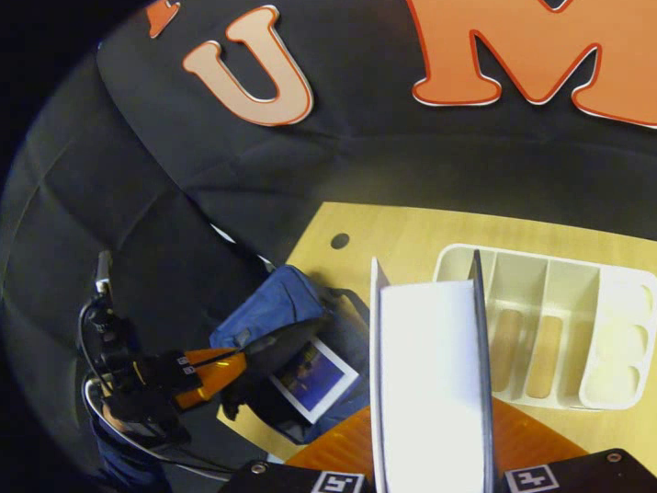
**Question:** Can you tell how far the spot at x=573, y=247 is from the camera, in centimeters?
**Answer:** 45.0 centimeters

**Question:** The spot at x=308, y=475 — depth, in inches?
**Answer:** 2.7 inches

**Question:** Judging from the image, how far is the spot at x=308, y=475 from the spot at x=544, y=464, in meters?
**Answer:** 0.079 meters

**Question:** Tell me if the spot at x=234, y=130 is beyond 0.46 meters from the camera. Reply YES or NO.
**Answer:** YES

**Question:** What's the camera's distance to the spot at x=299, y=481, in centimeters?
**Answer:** 6.5 centimeters

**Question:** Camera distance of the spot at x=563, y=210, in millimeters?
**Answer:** 435 millimeters

